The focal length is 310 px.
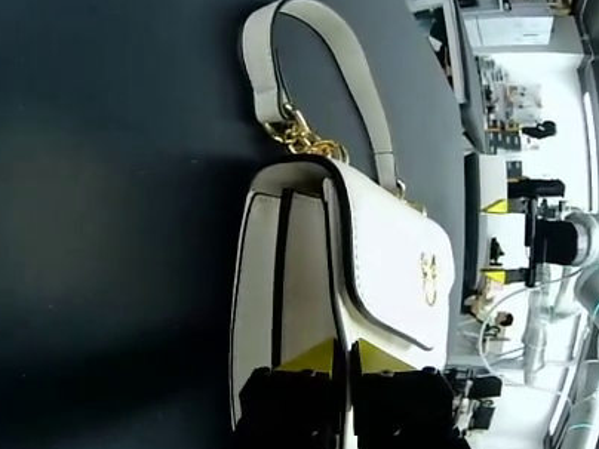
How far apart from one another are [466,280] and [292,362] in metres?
1.65

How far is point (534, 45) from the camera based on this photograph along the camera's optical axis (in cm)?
319.3

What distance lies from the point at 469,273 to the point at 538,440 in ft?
15.23

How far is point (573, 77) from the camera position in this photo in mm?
3170

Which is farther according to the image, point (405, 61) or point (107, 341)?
point (405, 61)

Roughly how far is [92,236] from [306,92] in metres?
0.14

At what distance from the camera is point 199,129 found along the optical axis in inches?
4.57

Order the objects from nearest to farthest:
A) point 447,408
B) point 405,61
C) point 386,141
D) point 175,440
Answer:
point 447,408 < point 175,440 < point 386,141 < point 405,61

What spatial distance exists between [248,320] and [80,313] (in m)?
0.07

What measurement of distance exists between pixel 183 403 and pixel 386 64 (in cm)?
32.1

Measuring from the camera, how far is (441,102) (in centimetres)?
51.9

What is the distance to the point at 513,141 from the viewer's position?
3801 mm

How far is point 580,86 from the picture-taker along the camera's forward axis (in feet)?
10.18

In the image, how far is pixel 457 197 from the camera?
67.8cm

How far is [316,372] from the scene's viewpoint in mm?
83

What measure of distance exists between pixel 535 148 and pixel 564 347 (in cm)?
302.1

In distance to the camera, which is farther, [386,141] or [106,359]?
[386,141]

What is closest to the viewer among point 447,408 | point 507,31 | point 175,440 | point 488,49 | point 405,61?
point 447,408

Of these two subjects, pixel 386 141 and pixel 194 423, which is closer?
pixel 194 423

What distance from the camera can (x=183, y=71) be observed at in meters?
0.11

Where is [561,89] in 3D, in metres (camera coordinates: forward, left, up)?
(3.332, -4.030, 2.225)

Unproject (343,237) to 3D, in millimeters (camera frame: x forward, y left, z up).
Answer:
(112, -16, -5)

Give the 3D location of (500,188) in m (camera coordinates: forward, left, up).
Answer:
(1.432, -1.070, 0.200)
